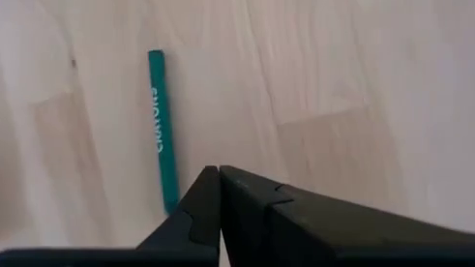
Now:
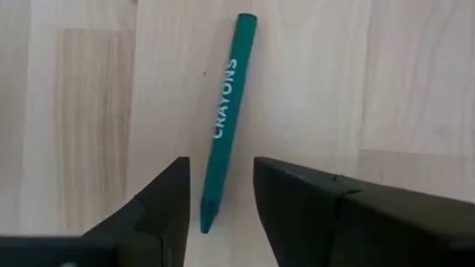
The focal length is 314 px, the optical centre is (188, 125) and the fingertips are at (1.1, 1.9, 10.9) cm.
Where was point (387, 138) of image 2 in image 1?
[296, 111]
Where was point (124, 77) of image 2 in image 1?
[83, 125]
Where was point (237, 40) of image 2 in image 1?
[152, 72]
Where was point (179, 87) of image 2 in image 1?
[122, 119]
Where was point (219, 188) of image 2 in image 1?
[175, 189]
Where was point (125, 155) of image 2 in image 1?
[100, 182]
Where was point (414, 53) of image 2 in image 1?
[297, 34]
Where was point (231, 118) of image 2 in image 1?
[166, 132]
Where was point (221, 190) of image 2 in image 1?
[176, 190]
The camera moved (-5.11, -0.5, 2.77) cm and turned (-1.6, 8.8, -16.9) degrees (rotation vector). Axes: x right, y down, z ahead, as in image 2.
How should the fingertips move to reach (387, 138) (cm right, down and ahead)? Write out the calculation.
Same point in image 1: (296, 111)
Lens distortion: small
With the camera's turn undone = (296, 111) rotated by (1.6, -8.8, 16.9) degrees = (246, 127)
Shift in x = 246 - 387 = -141 px
Pixels from centre = 246 - 188 = 58 px
Depth = (focal length · move right - pixels from centre · move ahead) / shift = (314 · (-5.11) - 58 · 2.77) / (-141) = (-1604.54 - 160.66) / (-141) = -1765.2 / (-141) = 12.5 cm
Right of the camera = (x - centre x) · depth / focal length = (387 - 188) · 12.5 / 314 = 7.9 cm
Down from the camera = (y - centre y) · depth / focal length = (138 - 125) · 12.5 / 314 = 0.5 cm
From the fingertips = (right, down, depth) - fingertips = (7.9, 0.5, 12.5) - (1.1, 1.9, 10.9) = (6.8, -1.4, 1.6) cm
Is that point where the fingertips would close? no
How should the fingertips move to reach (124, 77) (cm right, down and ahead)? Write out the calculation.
Same point in image 1: (83, 125)
Lens distortion: small
With the camera's turn undone = (83, 125) rotated by (1.6, -8.8, 16.9) degrees = (33, 76)
Shift in x = 33 - 124 = -91 px
Pixels from centre = 33 - 188 = -155 px
Depth = (focal length · move right - pixels from centre · move ahead) / shift = (314 · (-5.11) - (-155) · 2.77) / (-91) = (-1604.54 - (-429.35)) / (-91) = -1175.19 / (-91) = 12.9 cm
Right of the camera = (x - centre x) · depth / focal length = (124 - 188) · 12.9 / 314 = -2.6 cm
Down from the camera = (y - centre y) · depth / focal length = (77 - 125) · 12.9 / 314 = -2.0 cm
From the fingertips = (right, down, depth) - fingertips = (-2.6, -2.0, 12.9) - (1.1, 1.9, 10.9) = (-3.7, -3.9, 2.0) cm
Is that point where the fingertips would close? no
